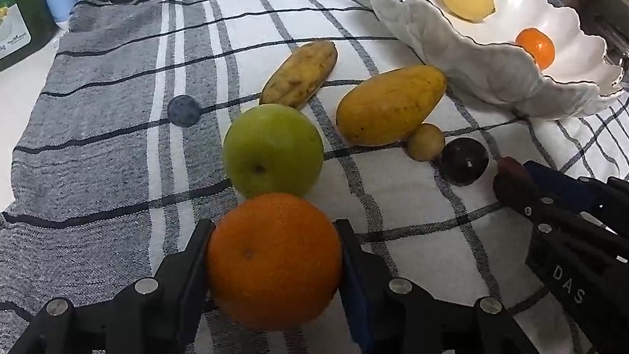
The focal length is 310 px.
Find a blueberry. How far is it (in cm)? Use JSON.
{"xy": [183, 111], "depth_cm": 19.4}
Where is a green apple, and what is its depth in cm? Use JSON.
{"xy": [272, 151], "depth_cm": 13.4}
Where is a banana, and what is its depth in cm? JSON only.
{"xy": [300, 74], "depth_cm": 19.2}
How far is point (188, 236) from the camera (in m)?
0.149
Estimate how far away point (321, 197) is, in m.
0.163
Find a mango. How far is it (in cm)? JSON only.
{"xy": [390, 105], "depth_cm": 15.5}
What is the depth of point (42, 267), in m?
0.134
